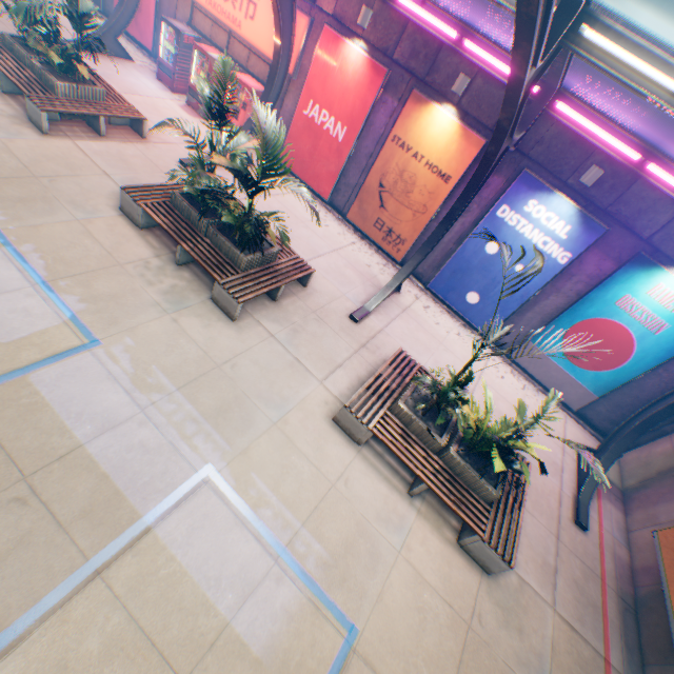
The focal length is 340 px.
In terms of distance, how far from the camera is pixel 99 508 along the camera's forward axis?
428 cm

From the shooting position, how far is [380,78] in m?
10.0

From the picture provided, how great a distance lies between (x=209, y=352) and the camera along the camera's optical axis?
21.2ft

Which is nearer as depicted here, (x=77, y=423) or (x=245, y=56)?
(x=77, y=423)

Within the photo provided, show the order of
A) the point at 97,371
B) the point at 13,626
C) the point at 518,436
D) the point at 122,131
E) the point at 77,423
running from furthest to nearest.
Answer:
the point at 122,131 > the point at 518,436 > the point at 97,371 > the point at 77,423 > the point at 13,626

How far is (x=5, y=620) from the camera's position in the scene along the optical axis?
3400mm

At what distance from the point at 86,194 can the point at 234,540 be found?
8.07m

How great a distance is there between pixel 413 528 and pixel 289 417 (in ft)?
9.75

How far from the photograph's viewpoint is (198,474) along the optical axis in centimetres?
504

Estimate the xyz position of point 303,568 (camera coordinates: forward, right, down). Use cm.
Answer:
(486, -48, 334)

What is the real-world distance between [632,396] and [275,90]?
47.3 feet

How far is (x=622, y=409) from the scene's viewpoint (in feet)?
33.3

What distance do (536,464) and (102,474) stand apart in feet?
30.7

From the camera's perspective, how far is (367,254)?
11.9m

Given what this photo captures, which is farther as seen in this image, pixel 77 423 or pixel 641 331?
pixel 641 331

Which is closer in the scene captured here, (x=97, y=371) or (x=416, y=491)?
(x=97, y=371)

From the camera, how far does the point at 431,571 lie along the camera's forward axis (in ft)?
18.6

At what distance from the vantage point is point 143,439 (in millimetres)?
5008

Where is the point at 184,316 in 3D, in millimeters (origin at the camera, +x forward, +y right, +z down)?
(6758, -3052, -412)

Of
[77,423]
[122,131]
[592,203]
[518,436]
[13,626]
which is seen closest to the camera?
[13,626]

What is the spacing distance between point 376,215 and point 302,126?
4135 millimetres

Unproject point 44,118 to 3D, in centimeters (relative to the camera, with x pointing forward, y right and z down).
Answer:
(813, -705, -527)

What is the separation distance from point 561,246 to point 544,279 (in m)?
0.98
